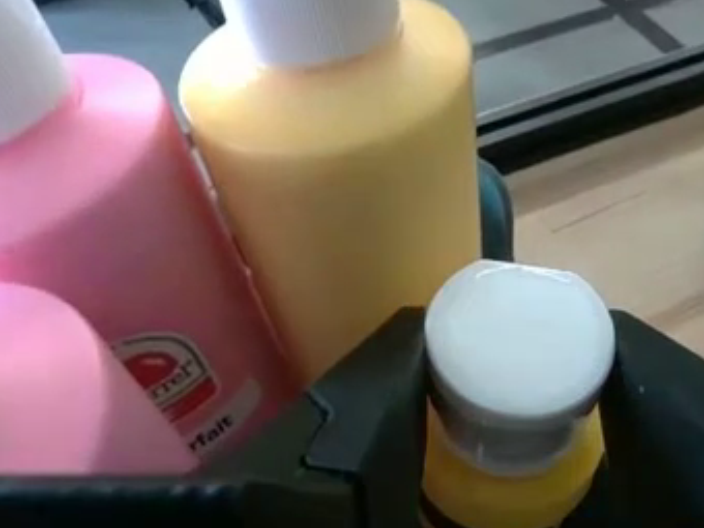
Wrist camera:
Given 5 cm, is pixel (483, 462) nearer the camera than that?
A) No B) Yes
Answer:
A
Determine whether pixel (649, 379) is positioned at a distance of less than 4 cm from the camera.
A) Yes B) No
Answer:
B
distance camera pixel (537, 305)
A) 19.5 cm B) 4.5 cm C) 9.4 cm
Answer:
C
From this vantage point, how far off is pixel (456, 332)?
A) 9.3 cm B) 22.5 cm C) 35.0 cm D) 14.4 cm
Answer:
A
